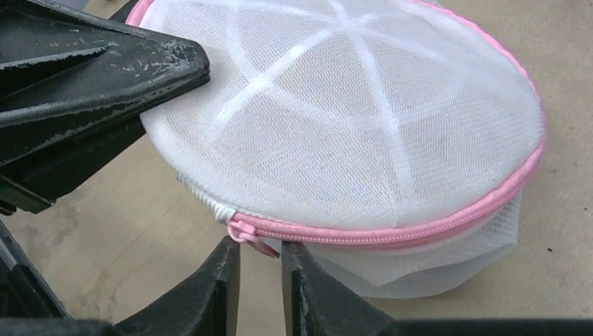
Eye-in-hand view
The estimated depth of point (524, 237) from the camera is 225 mm.
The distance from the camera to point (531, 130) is 163 mm.
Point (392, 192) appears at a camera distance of 141 mm.
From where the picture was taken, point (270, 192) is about 137 mm away.
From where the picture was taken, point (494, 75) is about 170 mm away.
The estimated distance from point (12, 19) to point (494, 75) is 178 mm.
